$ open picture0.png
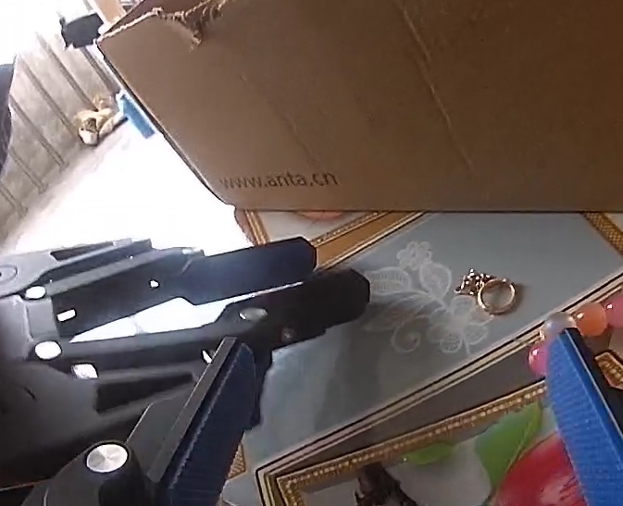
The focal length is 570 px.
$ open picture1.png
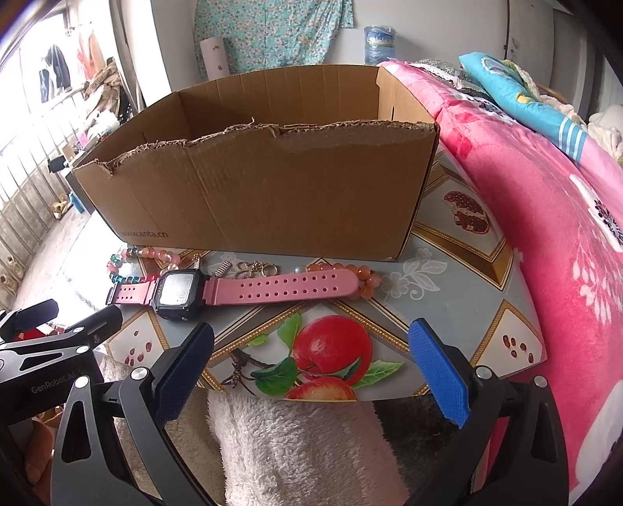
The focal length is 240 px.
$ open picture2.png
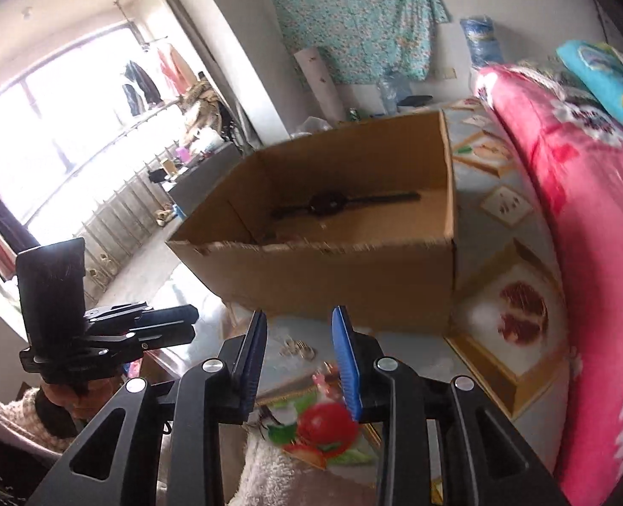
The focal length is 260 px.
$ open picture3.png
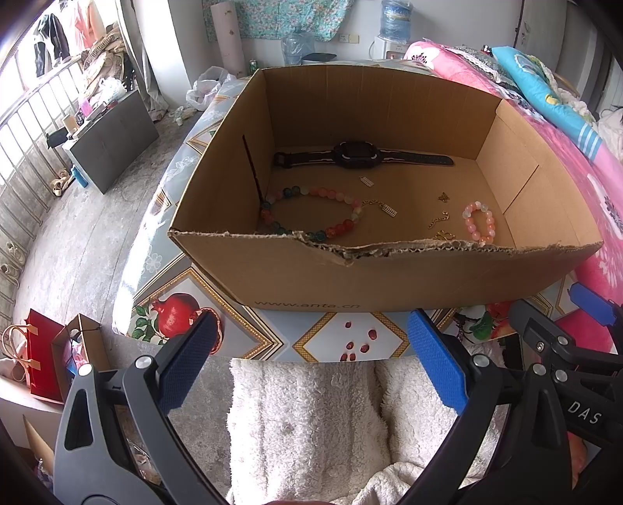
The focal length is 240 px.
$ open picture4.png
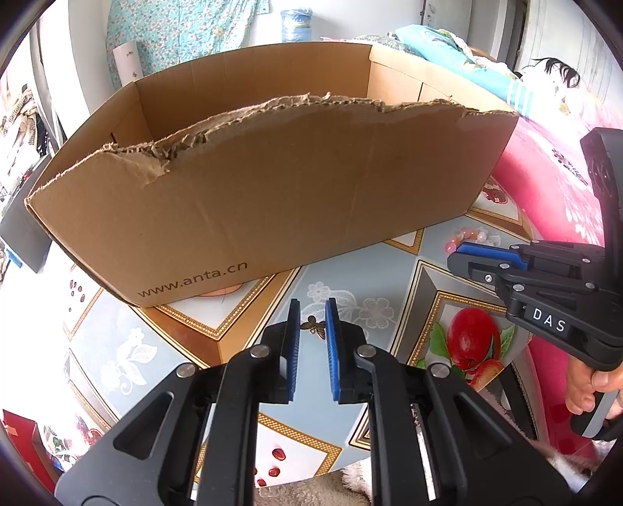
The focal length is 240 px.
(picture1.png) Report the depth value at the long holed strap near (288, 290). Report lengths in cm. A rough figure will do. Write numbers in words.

sixteen centimetres

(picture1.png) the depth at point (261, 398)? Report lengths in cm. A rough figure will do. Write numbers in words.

thirteen centimetres

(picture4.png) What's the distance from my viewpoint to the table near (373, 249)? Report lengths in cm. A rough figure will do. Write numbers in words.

seventeen centimetres

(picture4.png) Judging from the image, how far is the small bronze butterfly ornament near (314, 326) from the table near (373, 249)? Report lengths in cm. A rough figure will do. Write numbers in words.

seven centimetres

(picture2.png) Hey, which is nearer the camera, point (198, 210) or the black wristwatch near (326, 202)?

point (198, 210)

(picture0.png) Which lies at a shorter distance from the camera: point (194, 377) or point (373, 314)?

point (194, 377)

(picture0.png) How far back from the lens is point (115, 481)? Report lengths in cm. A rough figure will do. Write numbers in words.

eight centimetres

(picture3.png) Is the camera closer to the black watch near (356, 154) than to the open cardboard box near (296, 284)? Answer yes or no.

no

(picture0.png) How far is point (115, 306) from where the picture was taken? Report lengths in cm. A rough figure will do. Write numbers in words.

nineteen centimetres

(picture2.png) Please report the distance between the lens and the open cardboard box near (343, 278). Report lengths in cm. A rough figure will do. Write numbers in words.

eighteen centimetres

